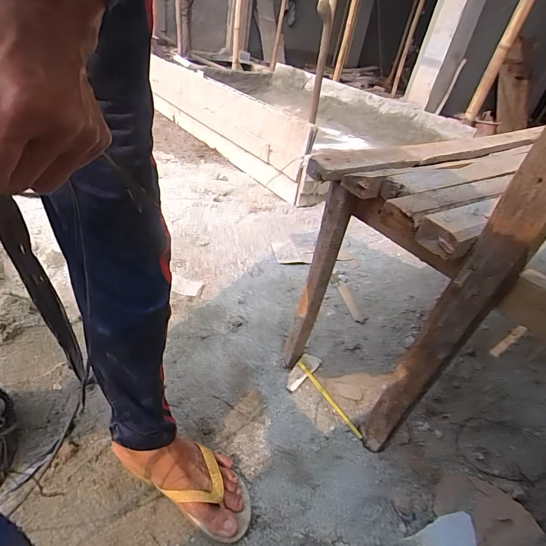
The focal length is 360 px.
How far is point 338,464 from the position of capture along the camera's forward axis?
25.42 inches

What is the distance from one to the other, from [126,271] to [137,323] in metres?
0.07

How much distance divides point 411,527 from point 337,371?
11.98 inches

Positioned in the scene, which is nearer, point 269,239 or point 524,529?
point 524,529

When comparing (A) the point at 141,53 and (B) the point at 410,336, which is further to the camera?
(B) the point at 410,336

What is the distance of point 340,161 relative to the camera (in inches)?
23.42

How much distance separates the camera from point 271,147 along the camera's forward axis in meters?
1.55

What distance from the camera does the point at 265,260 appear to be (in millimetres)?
1094

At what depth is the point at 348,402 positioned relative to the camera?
0.75 meters

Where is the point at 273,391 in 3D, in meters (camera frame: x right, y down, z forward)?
(0.001, 0.246, 0.748)

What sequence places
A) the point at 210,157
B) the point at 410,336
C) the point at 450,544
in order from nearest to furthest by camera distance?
the point at 450,544
the point at 410,336
the point at 210,157

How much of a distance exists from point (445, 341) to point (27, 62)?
51.7 centimetres

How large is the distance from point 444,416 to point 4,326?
2.952 ft

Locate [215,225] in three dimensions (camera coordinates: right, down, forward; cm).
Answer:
(-19.6, -16.1, 121.7)

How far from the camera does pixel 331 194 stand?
61.9 cm

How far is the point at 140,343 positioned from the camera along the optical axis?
47.4cm

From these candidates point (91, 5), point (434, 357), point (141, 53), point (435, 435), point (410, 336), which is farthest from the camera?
point (410, 336)

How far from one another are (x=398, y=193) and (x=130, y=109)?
0.38 m

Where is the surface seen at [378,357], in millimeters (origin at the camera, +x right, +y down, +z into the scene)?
(246, 195, 834)

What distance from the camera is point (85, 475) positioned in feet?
1.92

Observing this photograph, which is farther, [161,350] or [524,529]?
[524,529]

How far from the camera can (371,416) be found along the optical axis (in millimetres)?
659

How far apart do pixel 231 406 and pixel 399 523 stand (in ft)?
1.15
